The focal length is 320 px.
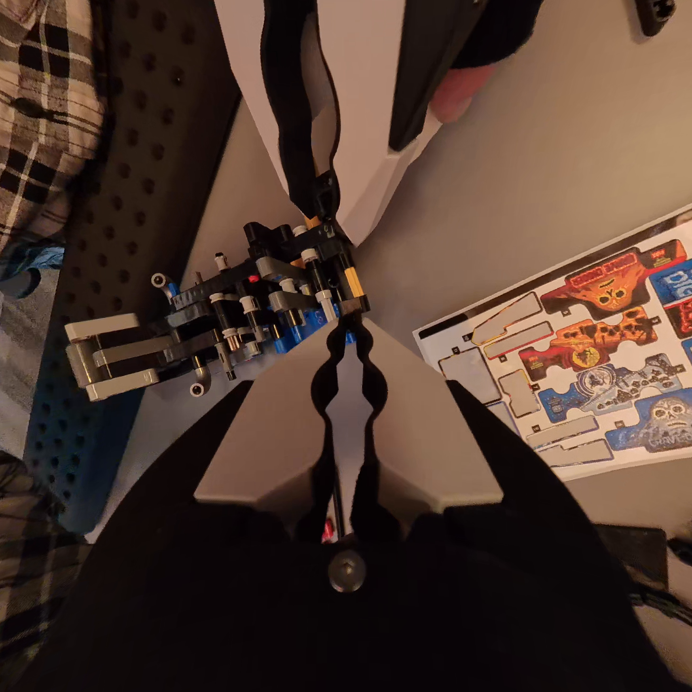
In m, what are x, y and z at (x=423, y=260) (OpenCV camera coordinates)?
(0.044, -0.048, 0.178)

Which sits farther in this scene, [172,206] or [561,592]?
[172,206]

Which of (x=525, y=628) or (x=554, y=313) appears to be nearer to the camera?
(x=525, y=628)

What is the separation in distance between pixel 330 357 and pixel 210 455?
46 millimetres

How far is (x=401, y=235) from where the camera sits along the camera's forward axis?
180mm

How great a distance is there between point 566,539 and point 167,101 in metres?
0.273

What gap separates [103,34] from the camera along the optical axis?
200 millimetres

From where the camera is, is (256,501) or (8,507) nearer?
(256,501)

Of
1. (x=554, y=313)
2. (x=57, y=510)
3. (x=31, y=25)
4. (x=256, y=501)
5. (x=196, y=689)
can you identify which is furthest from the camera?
(x=57, y=510)

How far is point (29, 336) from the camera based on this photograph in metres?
1.504

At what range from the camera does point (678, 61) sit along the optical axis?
0.432 ft

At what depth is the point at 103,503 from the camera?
0.980ft

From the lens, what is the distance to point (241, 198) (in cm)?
21.2

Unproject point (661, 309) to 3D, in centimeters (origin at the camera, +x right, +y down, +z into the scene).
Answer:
(14.4, -1.7, 14.3)

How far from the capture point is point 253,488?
0.214 ft

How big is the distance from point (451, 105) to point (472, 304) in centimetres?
9.3

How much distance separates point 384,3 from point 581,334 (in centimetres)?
15.5

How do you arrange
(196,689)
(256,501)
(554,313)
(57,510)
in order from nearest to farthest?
(196,689) < (256,501) < (554,313) < (57,510)

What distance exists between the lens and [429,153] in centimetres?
17.0

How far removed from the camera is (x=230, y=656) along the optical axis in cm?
4.1

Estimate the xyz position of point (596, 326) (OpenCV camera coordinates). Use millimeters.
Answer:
(123, -10, 153)

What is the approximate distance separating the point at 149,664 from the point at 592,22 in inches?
9.70
